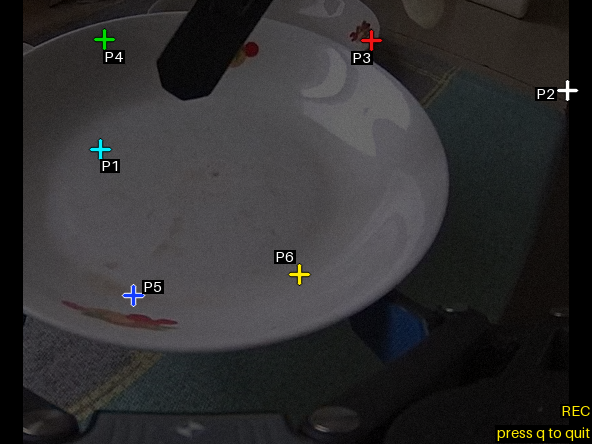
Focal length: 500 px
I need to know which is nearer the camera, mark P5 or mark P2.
mark P5
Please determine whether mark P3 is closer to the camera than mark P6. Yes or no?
no
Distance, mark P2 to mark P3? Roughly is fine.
approx. 20 centimetres
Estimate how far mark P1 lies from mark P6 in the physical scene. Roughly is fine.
approx. 9 centimetres
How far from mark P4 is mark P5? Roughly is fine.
approx. 12 centimetres
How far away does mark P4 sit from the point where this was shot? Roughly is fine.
approx. 19 centimetres
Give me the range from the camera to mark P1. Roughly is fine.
approx. 18 centimetres
